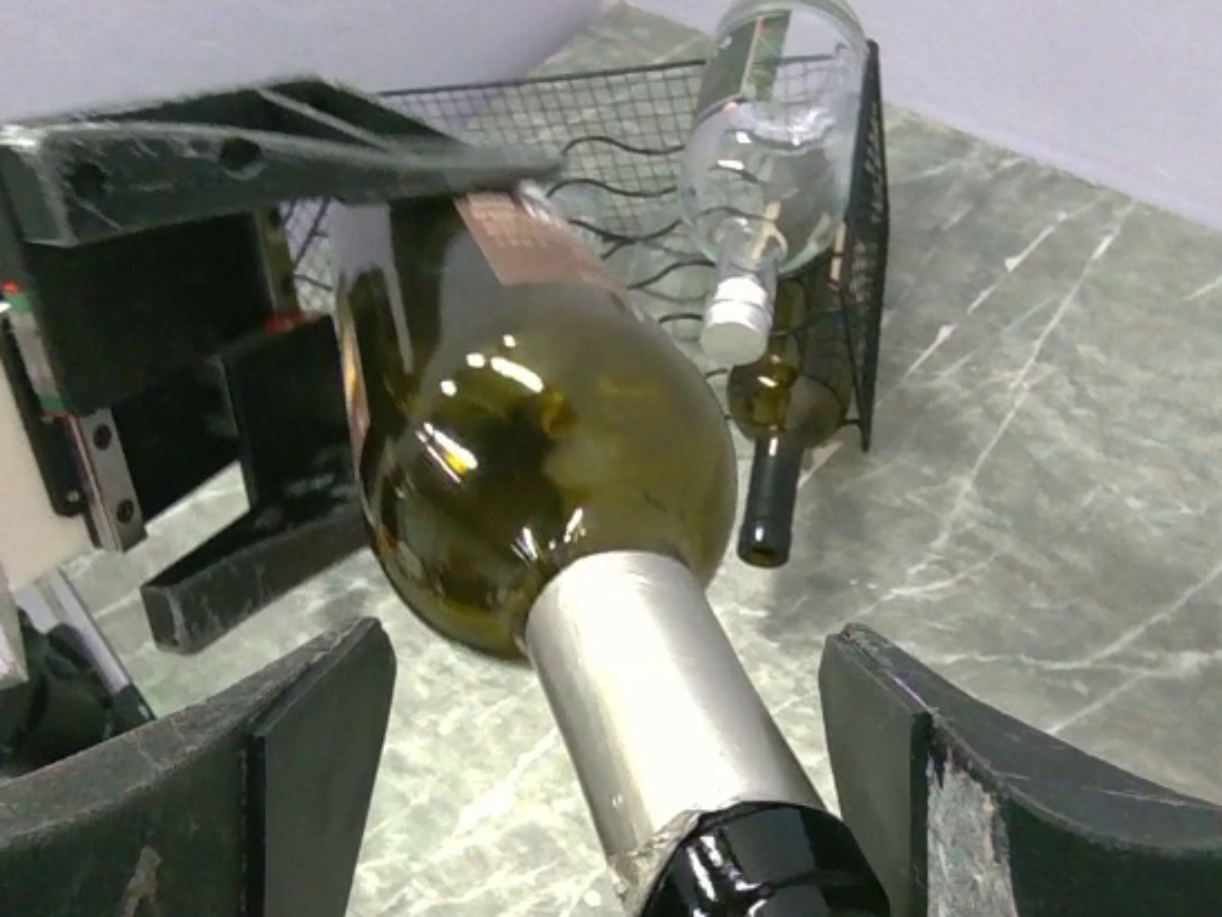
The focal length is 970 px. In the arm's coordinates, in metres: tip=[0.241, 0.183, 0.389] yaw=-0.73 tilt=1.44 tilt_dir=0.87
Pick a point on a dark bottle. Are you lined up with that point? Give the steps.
Dark bottle: at (770, 447)
Spot straight below the gripper: (606, 641)
Offset right in the picture: about 0.004 m
Offset up in the picture: about 0.265 m
Picture right, in the arm's axes = (cos(yaw), sin(yaw)) = (cos(-0.73), sin(-0.73)) = (0.745, -0.667)
Picture up, in the arm's axes = (-sin(yaw), cos(yaw)) = (0.667, 0.745)
Move = offset right * picture right + offset up * picture up = 0.004 * (0.745, -0.667) + 0.265 * (0.667, 0.745) = (0.180, 0.195) m
Goal = tip + move = (0.241, 0.183) + (0.180, 0.195) = (0.421, 0.378) m
Length of the move = sqrt(0.180^2 + 0.195^2) = 0.265 m
Lined up (within 0.02 m)? 0.265 >= 0.02, so no
